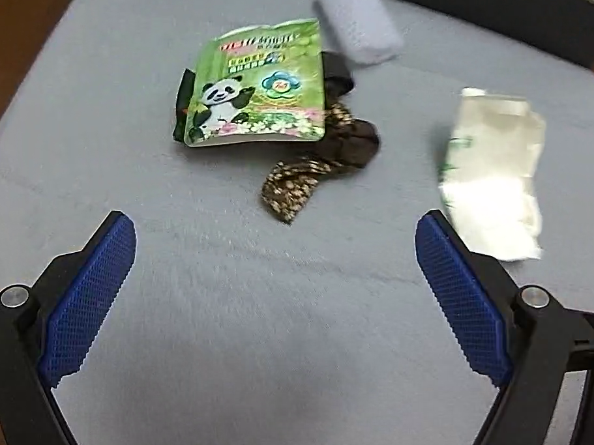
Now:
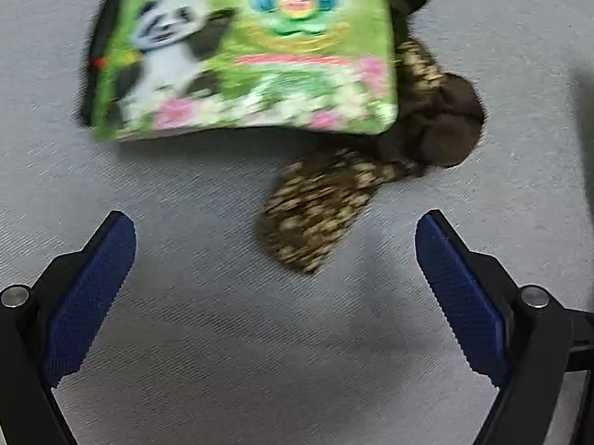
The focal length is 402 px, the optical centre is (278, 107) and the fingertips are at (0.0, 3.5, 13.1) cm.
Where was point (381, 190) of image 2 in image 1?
[324, 176]
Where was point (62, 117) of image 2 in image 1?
[159, 137]
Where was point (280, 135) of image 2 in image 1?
[273, 145]
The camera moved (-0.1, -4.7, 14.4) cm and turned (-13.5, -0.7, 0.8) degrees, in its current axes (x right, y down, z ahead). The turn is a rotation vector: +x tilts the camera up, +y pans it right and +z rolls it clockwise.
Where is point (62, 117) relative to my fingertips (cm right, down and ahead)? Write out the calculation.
In image 1: (159, 137)
Lens distortion: too large to triangulate
Estimated depth ≈ 14.5 cm
Right of the camera ≈ -8.6 cm
Down from the camera ≈ 0.4 cm
From the fingertips = (right, down, depth) - fingertips = (-8.6, 0.4, 14.5) - (0.0, 3.5, 13.1) = (-8.6, -3.1, 1.4) cm
Between the fingers? no
